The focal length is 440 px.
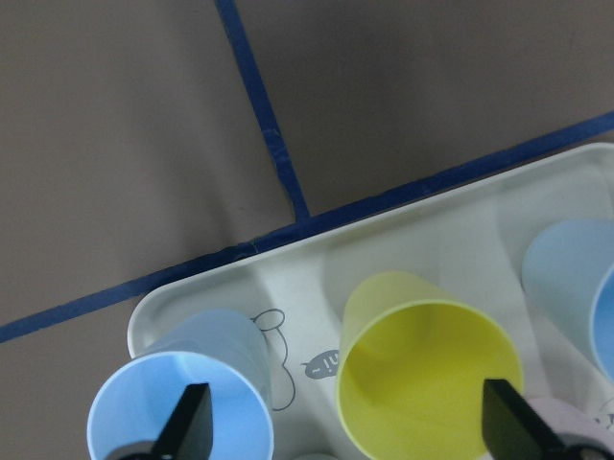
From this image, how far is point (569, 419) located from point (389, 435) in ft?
0.373

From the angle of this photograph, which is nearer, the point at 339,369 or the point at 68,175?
the point at 339,369

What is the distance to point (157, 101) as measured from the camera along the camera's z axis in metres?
0.244

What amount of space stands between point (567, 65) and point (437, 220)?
0.109 meters

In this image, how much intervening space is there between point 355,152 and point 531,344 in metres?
0.153

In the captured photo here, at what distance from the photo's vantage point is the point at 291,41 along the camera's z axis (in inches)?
9.42

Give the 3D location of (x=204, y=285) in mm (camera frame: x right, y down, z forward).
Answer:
(-61, 31, 258)

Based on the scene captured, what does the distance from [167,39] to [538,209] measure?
0.736 ft

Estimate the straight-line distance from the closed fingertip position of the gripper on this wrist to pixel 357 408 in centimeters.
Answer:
5.1

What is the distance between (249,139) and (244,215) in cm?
4.3

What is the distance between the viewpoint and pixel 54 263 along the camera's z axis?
10.14 inches

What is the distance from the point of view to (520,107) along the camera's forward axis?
0.805 ft

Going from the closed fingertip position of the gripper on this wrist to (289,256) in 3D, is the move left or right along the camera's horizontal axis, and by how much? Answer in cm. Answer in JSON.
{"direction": "left", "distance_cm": 2.4}

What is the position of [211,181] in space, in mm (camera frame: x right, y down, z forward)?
(-55, -28, 251)

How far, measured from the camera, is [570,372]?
26.6 centimetres

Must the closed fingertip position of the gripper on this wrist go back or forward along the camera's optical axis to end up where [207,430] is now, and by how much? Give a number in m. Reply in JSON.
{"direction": "back", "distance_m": 0.019}

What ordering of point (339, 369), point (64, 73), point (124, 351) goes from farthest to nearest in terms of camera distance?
point (124, 351)
point (64, 73)
point (339, 369)

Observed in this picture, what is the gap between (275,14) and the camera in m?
0.237

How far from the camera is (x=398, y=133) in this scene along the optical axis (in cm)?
24.7

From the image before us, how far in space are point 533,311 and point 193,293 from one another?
0.650 feet

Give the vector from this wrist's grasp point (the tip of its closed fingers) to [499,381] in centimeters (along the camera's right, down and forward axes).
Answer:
(4.7, -1.0, -2.1)

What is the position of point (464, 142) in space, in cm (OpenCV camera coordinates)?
(8.6, -5.0, 24.8)

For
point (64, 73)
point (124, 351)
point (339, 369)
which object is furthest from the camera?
point (124, 351)

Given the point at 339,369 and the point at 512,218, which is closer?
the point at 339,369

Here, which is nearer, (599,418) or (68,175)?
(68,175)

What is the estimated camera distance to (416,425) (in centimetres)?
20.8

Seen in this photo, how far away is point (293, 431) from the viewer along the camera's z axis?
0.896ft
